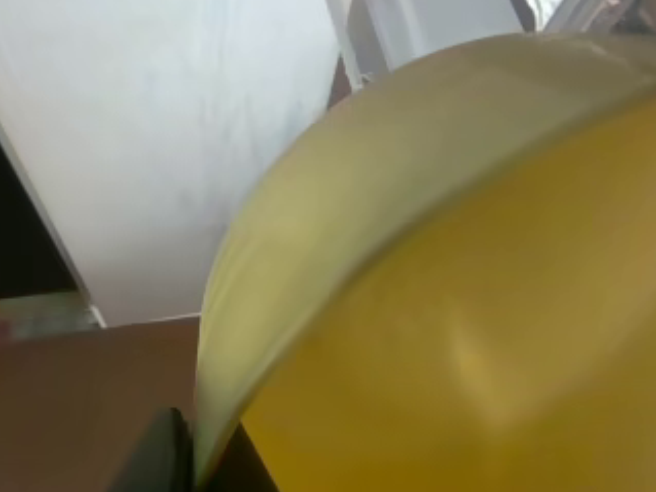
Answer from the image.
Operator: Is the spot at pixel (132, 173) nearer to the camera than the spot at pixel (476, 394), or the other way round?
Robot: The spot at pixel (476, 394).
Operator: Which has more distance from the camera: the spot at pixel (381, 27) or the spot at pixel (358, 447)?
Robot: The spot at pixel (381, 27).
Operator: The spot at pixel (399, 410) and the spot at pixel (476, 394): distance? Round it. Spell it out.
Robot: Two centimetres.
